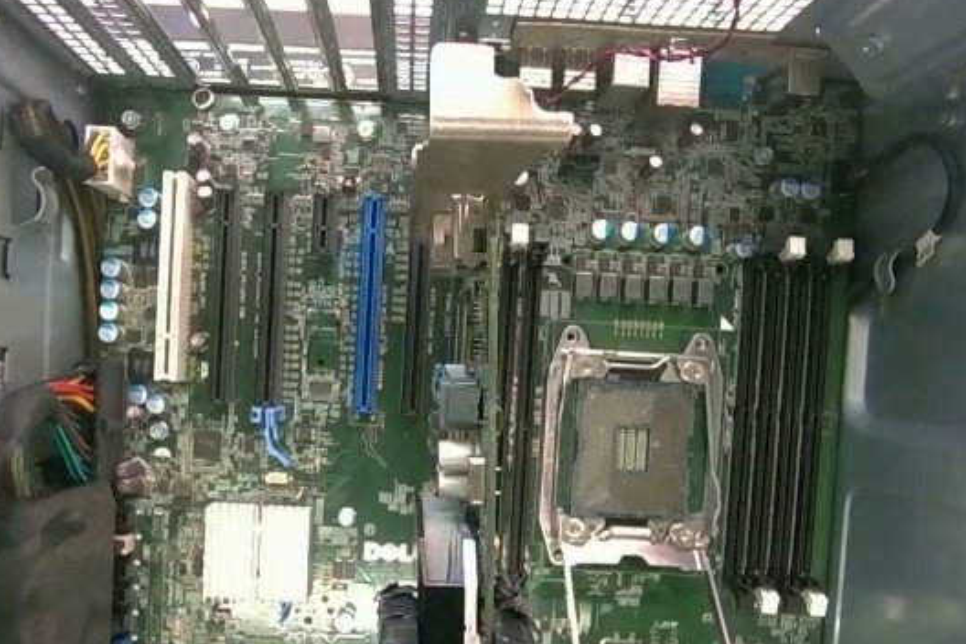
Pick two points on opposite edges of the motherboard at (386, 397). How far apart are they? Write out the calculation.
Real size ≈ 30.3 cm
Edges: (130, 397), (837, 397)
Apparent size = 837 − 130 = 707 px
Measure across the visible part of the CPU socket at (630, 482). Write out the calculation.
Real size ≈ 8.6 cm
Edges: (627, 554), (636, 351)
Apparent size = √((636 − 627)² + (554 − 351)²) = 203 px
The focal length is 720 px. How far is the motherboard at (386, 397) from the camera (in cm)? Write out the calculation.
Distance = focal length × real size ÷ apparent size = 720 × 30.3 ÷ 707 = 30.9 cm
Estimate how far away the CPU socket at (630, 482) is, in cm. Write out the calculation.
Distance = focal length × real size ÷ apparent size = 720 × 8.6 ÷ 203 = 30.5 cm
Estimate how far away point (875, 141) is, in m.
0.29
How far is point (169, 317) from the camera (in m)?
0.30
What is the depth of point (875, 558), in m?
0.29
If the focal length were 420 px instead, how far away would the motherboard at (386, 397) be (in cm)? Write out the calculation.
Distance = focal length × real size ÷ apparent size = 420 × 30.3 ÷ 707 = 18.0 cm
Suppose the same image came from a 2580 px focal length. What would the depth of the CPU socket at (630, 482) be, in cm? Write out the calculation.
Distance = focal length × real size ÷ apparent size = 2580 × 8.6 ÷ 203 = 109.3 cm
